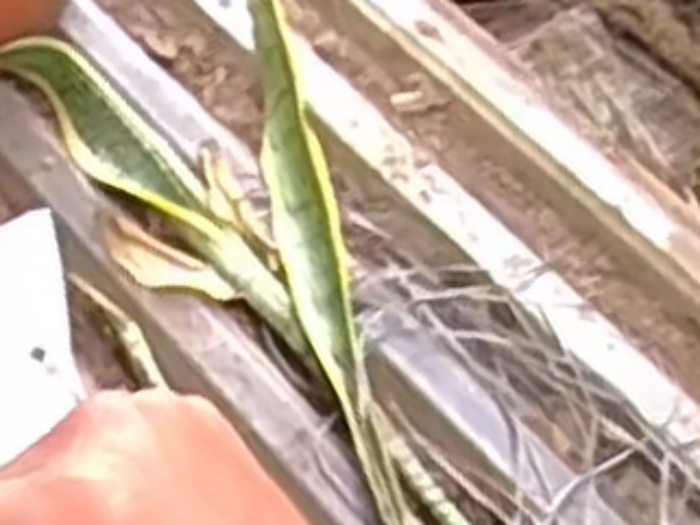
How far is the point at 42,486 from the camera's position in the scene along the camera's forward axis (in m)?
0.320

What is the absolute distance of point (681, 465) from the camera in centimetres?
86.3

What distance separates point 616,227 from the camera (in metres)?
0.943

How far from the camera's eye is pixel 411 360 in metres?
0.890

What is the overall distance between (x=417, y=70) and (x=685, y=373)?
0.837ft

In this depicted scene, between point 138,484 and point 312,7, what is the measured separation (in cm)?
73.6

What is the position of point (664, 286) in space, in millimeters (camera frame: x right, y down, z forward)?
(182, 13, 925)

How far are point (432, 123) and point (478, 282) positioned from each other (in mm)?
124

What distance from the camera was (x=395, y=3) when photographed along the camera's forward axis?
1028mm

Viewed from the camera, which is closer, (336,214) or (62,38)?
(336,214)

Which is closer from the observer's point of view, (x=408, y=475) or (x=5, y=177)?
(x=408, y=475)

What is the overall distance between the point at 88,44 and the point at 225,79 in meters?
0.090

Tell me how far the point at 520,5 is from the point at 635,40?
82 millimetres

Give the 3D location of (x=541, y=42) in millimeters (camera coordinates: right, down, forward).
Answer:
(127, -146, 1046)

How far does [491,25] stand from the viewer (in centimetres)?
108.5

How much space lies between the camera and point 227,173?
0.942m

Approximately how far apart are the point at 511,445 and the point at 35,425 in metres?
0.253

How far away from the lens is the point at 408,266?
3.026ft

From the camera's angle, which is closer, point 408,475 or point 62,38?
point 408,475

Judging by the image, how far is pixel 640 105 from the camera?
1045mm

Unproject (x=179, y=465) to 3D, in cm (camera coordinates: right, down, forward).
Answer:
(-3.6, 4.3, 34.0)
